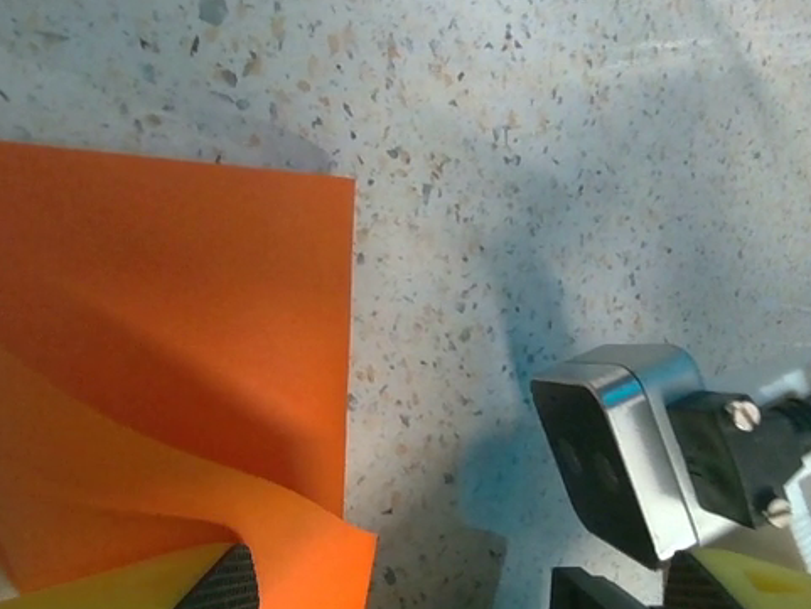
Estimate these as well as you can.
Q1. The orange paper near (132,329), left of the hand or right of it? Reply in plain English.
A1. Left, I think.

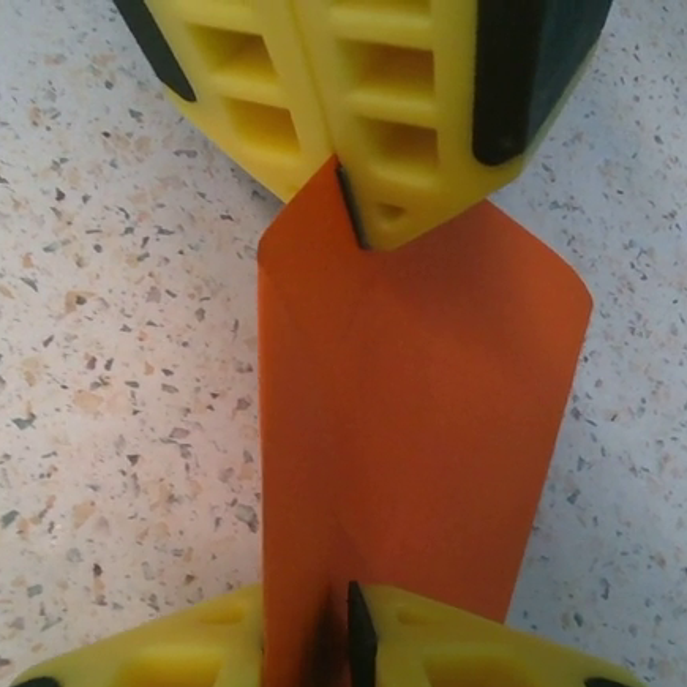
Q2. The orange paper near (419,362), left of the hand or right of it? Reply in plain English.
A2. Right, I think.

